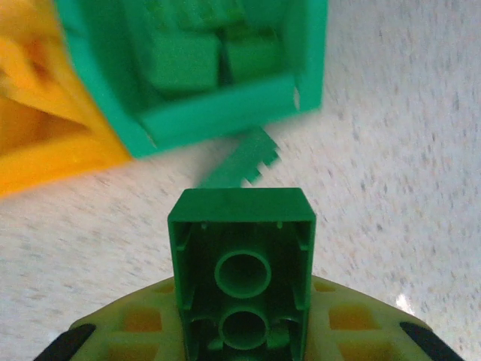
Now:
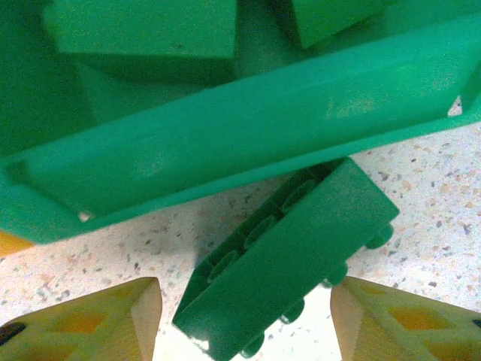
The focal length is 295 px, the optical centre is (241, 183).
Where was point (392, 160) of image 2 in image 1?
[291, 138]
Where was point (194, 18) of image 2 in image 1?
[199, 74]
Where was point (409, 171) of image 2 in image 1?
[299, 143]
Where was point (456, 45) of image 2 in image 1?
[283, 83]
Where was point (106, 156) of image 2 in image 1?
[168, 118]
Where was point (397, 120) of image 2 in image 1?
[272, 110]
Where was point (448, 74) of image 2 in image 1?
[284, 93]
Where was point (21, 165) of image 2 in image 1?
[140, 119]
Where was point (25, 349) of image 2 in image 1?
on the gripper
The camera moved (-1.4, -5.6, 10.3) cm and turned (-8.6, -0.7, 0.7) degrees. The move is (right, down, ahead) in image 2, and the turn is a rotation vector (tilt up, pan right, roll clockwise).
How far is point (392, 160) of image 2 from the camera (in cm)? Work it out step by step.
Same point in image 1: (291, 138)
Lens distortion: small
Without the rotation = (291, 138) rotated by (8.6, 0.7, -0.7) degrees = (296, 90)
Shift in x = 296 − 392 = -96 px
Pixels from centre = 296 − 241 = 55 px
Depth = (focal length × move right − pixels from centre × move ahead) / shift = (295 × (-1.4) − 55 × 10.3) / (-96) = (-413 − 566.5) / (-96) = -979.5 / (-96) = 10.2 cm
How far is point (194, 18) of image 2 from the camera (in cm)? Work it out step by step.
Same point in image 1: (199, 74)
Lens distortion: small
Without the rotation = (199, 74) rotated by (8.6, 0.7, -0.7) degrees = (198, 21)
Shift in x = 198 − 194 = 4 px, too small to triangulate
Depth by eye ≈ 6.0 cm
